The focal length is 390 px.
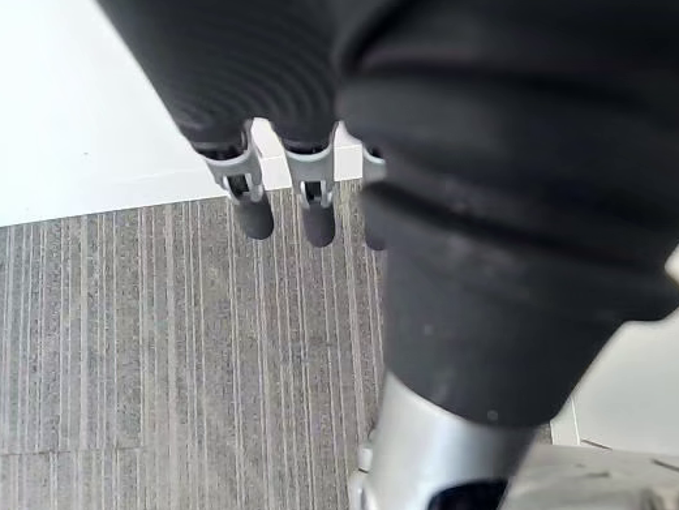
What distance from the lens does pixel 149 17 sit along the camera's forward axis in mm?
67

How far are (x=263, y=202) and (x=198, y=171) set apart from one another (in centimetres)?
50.9

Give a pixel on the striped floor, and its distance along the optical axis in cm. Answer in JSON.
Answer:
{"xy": [103, 395], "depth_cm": 64.6}

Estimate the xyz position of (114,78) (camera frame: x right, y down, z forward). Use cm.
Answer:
(-23.1, -18.0, 44.6)

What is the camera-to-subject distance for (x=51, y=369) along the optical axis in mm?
673

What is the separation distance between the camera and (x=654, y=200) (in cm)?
4.5

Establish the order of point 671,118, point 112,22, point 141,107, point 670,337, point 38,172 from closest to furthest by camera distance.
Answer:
point 671,118 → point 112,22 → point 670,337 → point 141,107 → point 38,172

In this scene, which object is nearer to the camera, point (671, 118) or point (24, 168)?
point (671, 118)

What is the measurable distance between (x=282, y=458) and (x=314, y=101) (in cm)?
59.4

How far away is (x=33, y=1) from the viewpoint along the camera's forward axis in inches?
13.85

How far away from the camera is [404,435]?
57mm

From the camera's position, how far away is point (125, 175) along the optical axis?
629mm

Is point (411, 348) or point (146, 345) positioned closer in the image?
point (411, 348)

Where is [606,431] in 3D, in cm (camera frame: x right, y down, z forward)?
(27.4, 18.0, 36.8)

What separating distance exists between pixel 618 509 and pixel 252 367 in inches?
22.95

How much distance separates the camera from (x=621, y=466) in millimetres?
98

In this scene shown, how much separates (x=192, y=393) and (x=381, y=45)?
664 millimetres

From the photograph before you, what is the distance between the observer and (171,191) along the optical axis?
0.681 meters
